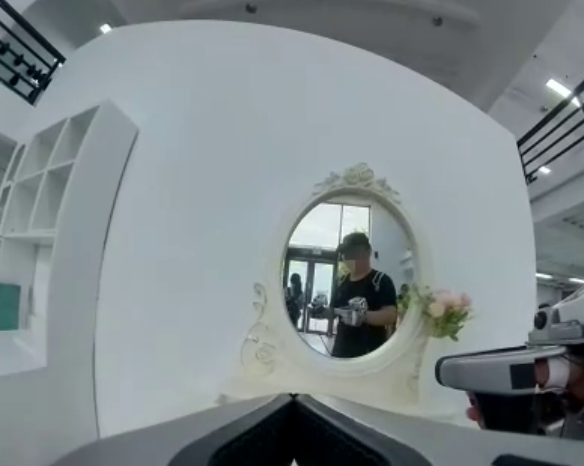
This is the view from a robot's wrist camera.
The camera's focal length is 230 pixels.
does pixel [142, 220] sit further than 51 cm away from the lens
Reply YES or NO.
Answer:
YES
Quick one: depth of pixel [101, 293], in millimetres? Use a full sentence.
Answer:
In this image, the depth of pixel [101, 293] is roughly 849 mm.
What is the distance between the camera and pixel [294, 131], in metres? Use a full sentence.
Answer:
The distance between the lens and pixel [294, 131] is 0.925 m.
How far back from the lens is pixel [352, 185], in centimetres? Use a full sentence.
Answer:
The estimated depth of pixel [352, 185] from the camera is 79.2 cm.
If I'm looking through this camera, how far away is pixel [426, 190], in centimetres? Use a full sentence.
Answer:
In this image, the depth of pixel [426, 190] is roughly 78.9 cm.
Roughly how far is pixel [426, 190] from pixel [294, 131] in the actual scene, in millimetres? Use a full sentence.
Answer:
The distance from pixel [426, 190] to pixel [294, 131] is 563 mm.
